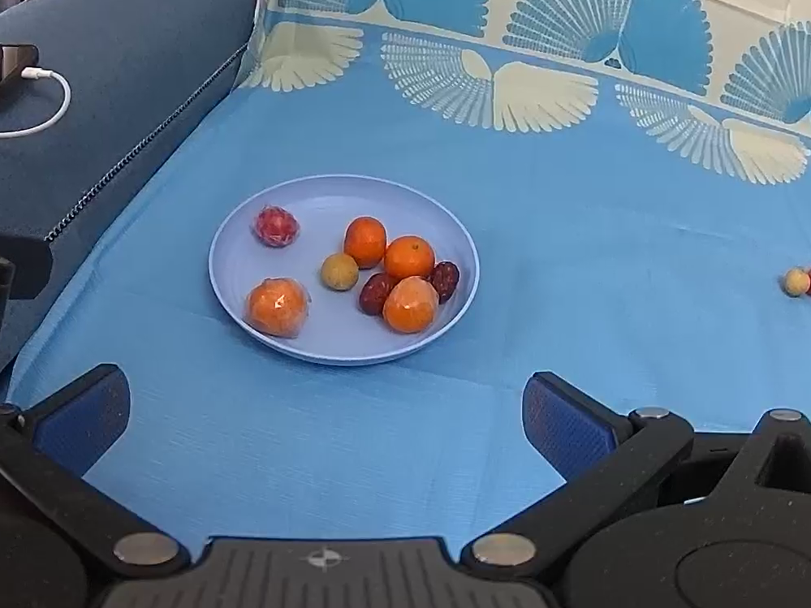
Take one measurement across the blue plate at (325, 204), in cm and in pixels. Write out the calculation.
Real size ≈ 19.6 cm
Opposite edges: (209, 270), (478, 270)
Size in pixels = 478 - 209 = 269 px
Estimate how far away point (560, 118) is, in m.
0.64
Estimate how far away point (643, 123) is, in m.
0.63
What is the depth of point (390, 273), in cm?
44.1
